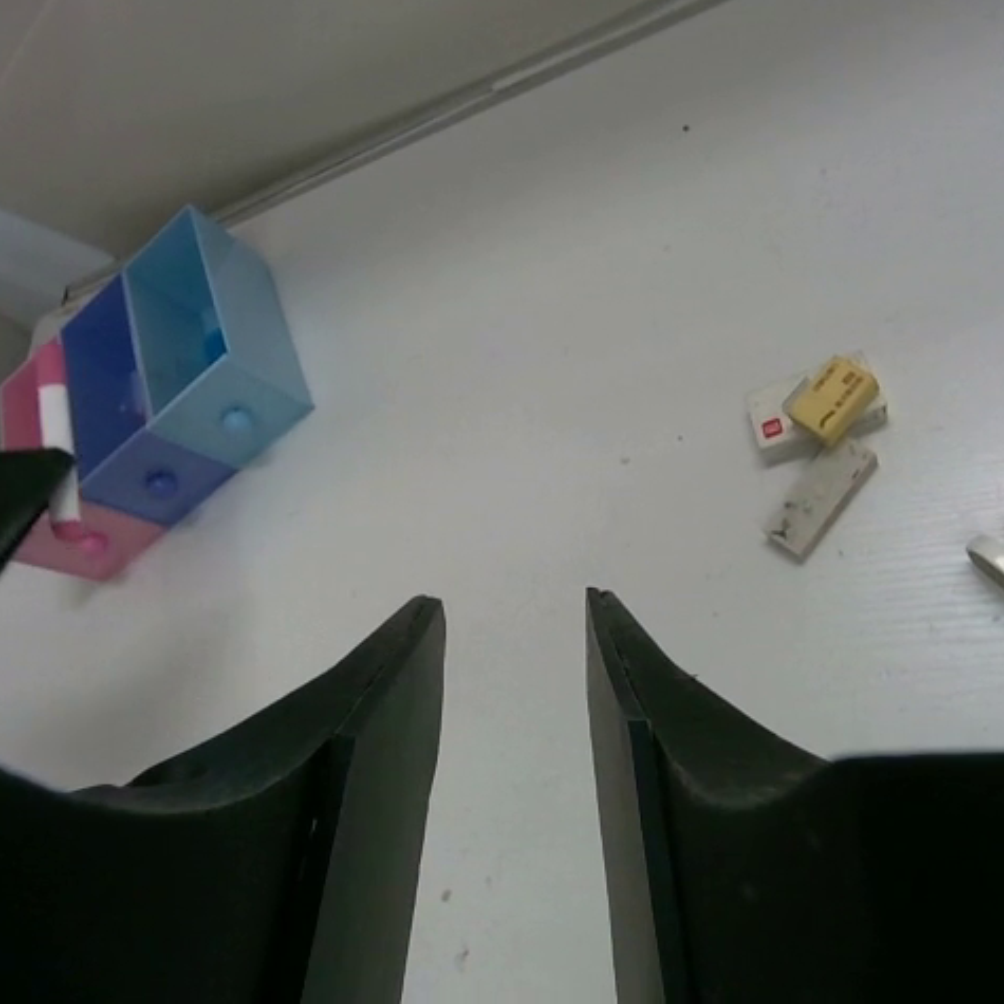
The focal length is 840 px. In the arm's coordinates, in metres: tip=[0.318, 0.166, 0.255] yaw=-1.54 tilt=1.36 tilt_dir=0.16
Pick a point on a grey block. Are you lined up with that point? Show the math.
Grey block: pixel (819, 502)
Where the gripper would land if it went straight down: (829, 766)
Offset right in the image ≈ 0.015 m
Offset up in the image ≈ 0.106 m
Image right, in the arm's axes = (cos(yaw), sin(yaw)) = (cos(-1.54), sin(-1.54)) = (0.031, -1.000)
Image up, in the arm's axes = (-sin(yaw), cos(yaw)) = (1.000, 0.031)
Move = offset right × image right + offset up × image up = 0.015 × (0.031, -1.000) + 0.106 × (1.000, 0.031) = (0.106, -0.012) m
Goal = tip + move = (0.318, 0.166) + (0.106, -0.012) = (0.424, 0.154) m
Length of the move = √(0.106² + (-0.012)²) = 0.107 m
Lined up (within 0.02 m)? 0.107 ≥ 0.02, so no
